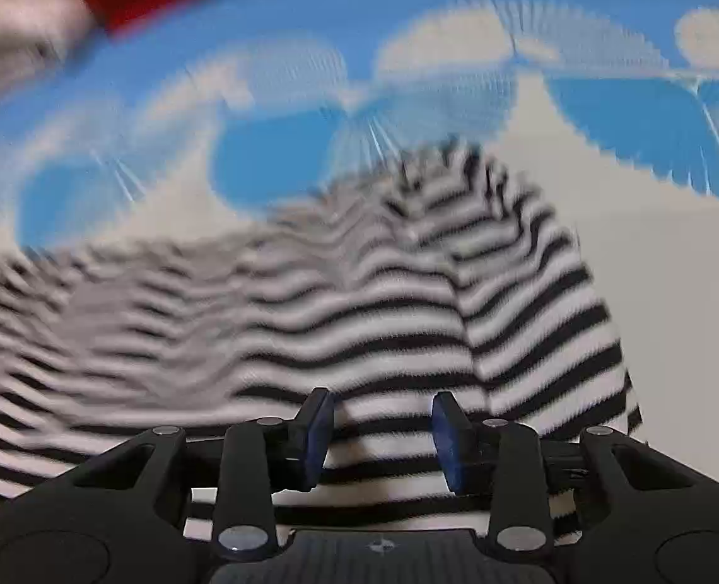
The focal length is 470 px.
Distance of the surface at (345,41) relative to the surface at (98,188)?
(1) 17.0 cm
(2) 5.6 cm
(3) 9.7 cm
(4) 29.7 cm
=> 4
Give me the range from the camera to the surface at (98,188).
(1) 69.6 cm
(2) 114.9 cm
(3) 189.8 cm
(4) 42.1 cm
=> 4
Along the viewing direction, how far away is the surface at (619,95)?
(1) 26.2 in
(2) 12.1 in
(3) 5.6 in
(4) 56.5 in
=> 2
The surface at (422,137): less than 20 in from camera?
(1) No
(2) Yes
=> 2
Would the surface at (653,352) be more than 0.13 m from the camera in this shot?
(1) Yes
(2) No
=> 1
